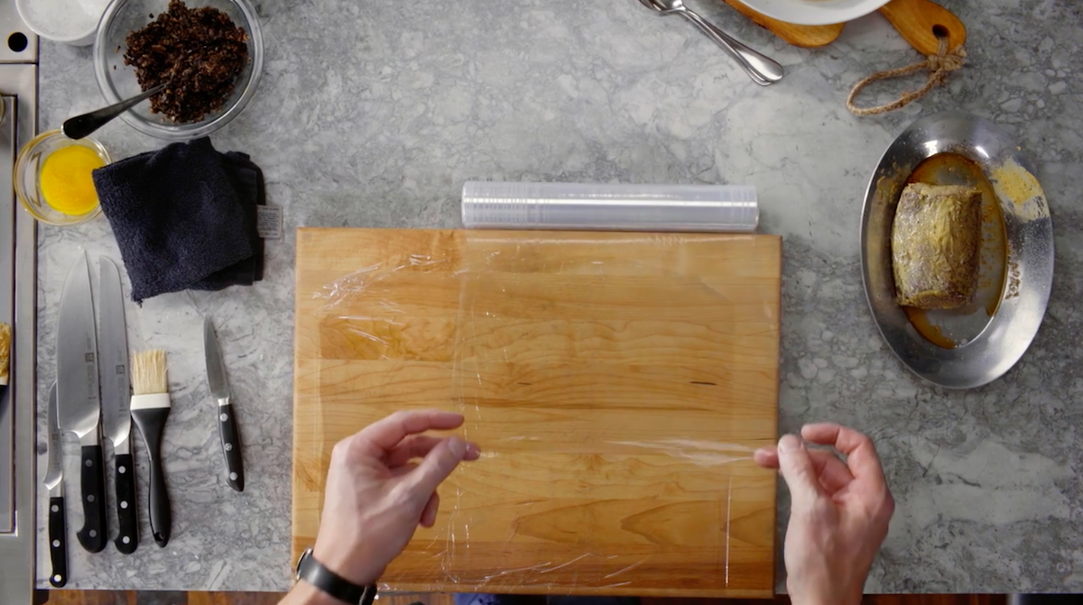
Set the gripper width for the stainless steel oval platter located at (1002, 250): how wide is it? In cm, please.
Roughly 21.0 centimeters
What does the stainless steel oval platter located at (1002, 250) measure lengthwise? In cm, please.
Roughly 30.3 centimeters
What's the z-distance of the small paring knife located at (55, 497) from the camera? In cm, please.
Roughly 104.0 centimeters
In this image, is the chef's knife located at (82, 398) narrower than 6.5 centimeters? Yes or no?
Yes
